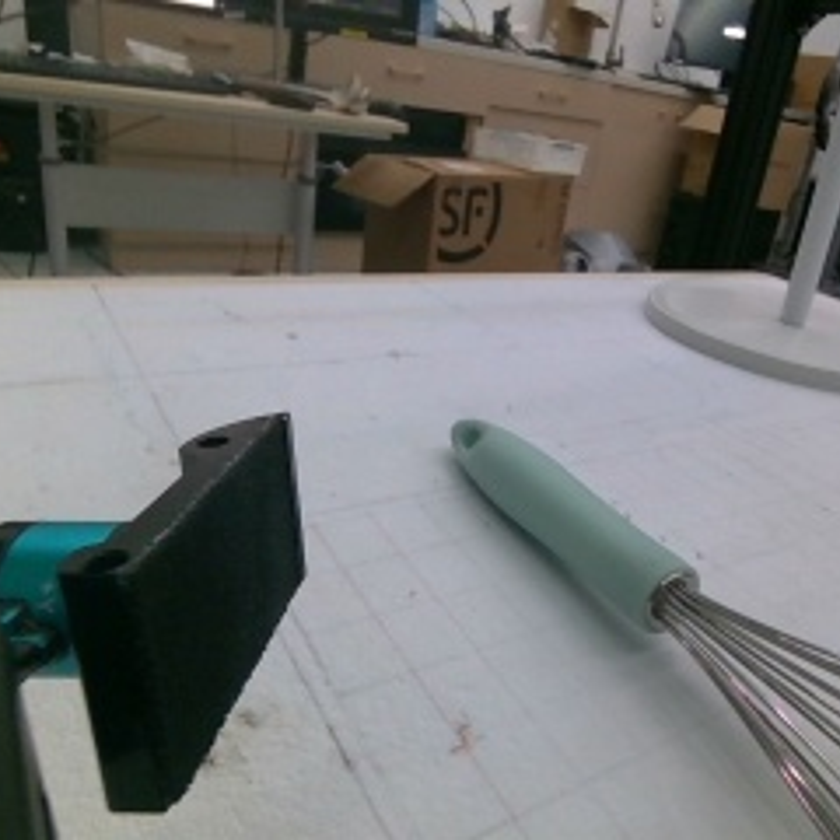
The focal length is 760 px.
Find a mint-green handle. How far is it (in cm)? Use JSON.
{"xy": [614, 558], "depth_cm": 22.7}
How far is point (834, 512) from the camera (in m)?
0.322
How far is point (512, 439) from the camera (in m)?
0.282
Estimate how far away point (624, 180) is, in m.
3.256
